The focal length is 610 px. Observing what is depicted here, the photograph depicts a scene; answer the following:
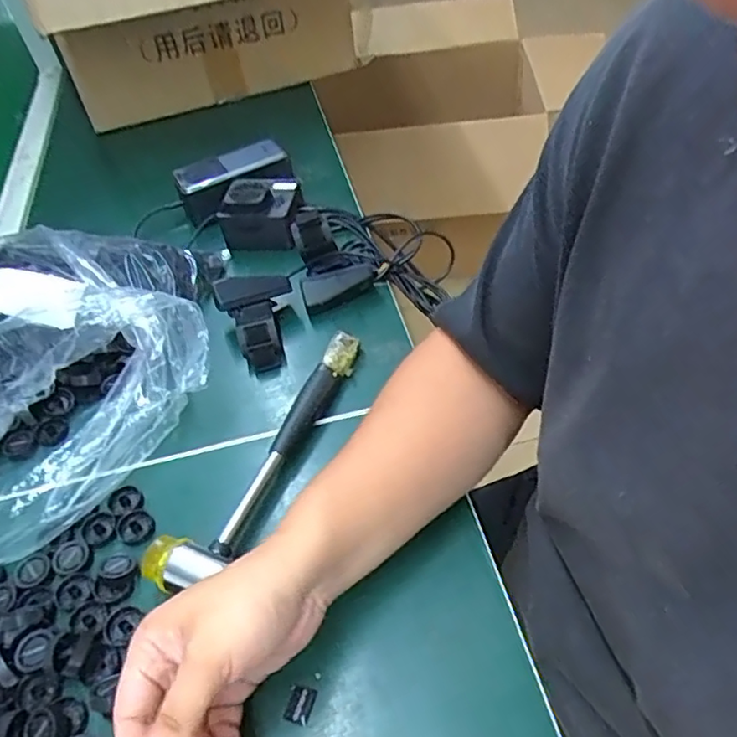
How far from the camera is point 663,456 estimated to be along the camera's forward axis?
9.77 inches

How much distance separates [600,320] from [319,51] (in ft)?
2.630

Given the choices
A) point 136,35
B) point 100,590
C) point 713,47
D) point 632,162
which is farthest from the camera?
point 136,35

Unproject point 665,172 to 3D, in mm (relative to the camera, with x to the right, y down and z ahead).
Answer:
(115, -75, 235)

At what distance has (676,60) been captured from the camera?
0.751 feet

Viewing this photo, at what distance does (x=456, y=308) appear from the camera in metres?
0.424

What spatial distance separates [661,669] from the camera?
0.845 feet

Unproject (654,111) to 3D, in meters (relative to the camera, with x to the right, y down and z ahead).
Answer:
(0.111, -0.100, 0.236)

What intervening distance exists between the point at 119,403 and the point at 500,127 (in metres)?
1.095

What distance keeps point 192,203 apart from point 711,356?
0.563m

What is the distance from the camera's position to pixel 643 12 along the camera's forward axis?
248 mm

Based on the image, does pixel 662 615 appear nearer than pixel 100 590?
Yes

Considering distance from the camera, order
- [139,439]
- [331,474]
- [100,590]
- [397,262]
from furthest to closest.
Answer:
[397,262], [139,439], [100,590], [331,474]

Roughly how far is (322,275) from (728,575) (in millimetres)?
421

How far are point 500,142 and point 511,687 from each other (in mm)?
1229

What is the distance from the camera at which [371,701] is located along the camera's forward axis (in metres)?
0.363

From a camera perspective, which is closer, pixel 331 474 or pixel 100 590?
pixel 331 474

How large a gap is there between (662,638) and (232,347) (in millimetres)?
436

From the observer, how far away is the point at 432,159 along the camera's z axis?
130.5cm

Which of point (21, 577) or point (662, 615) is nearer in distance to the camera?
point (662, 615)

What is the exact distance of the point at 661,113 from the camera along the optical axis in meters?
0.234

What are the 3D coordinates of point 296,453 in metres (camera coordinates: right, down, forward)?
(-0.056, 0.067, 0.481)

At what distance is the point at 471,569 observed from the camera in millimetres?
407
